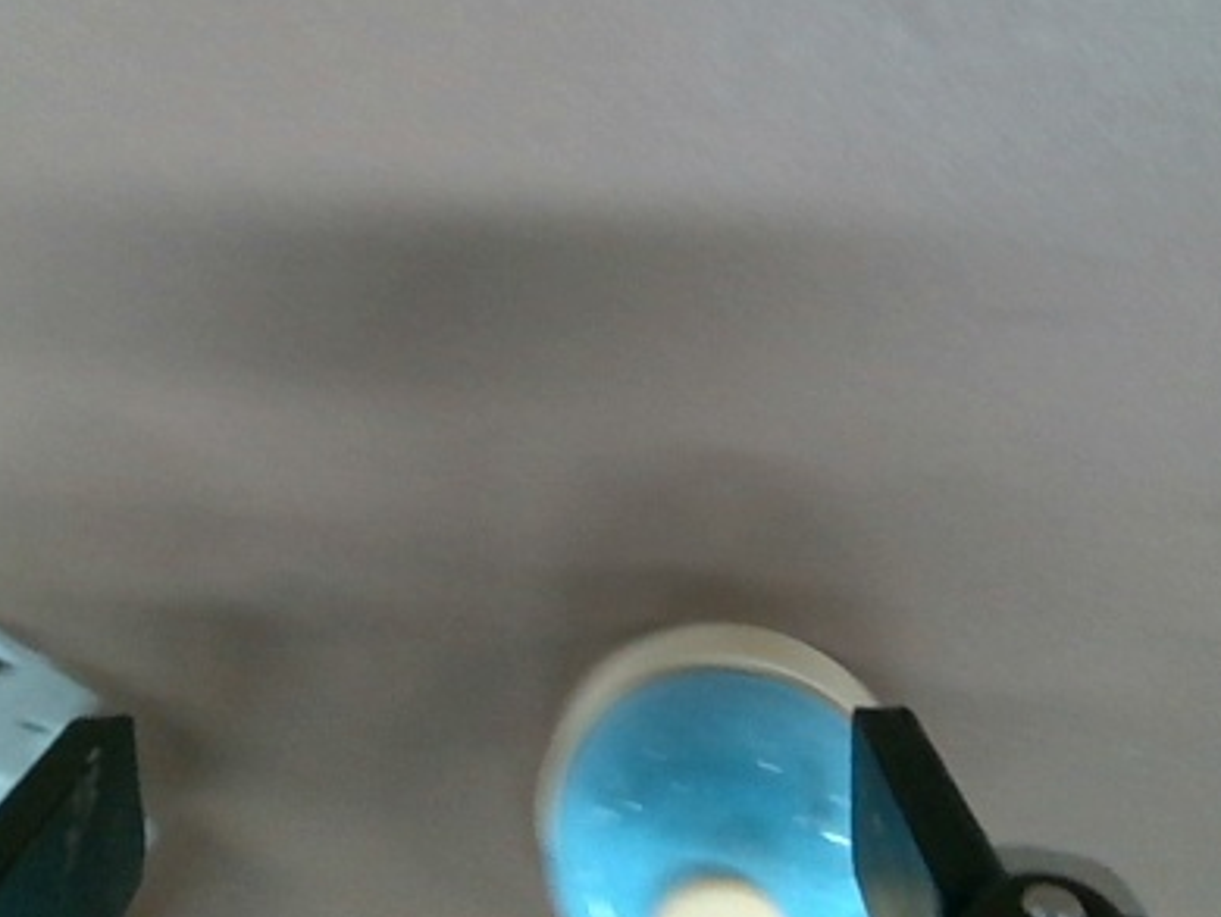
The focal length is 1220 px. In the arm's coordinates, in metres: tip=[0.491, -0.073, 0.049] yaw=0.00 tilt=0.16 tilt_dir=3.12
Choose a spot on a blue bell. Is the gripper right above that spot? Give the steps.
Blue bell: at (709, 852)
Going straight down, the gripper lands at: (559, 588)
Gap right in the image ≈ 0.028 m
Gap up in the image ≈ -0.027 m
Image right, in the arm's axes = (cos(yaw), sin(yaw)) = (cos(0.00), sin(0.00)) = (1.000, 0.000)
Image up, in the arm's axes = (-sin(yaw), cos(yaw)) = (0.000, 1.000)
Move = gap right · image right + gap up · image up = 0.028 · (1.000, 0.000) + (-0.027) · (0.000, 1.000) = (0.028, -0.027) m
Target = tip + move = (0.491, -0.073) + (0.028, -0.027) = (0.519, -0.100) m
Distance to move = √(0.028² + (-0.027)²) = 0.039 m
Lined up (within 0.02 m)? 0.039 ≥ 0.02, so no
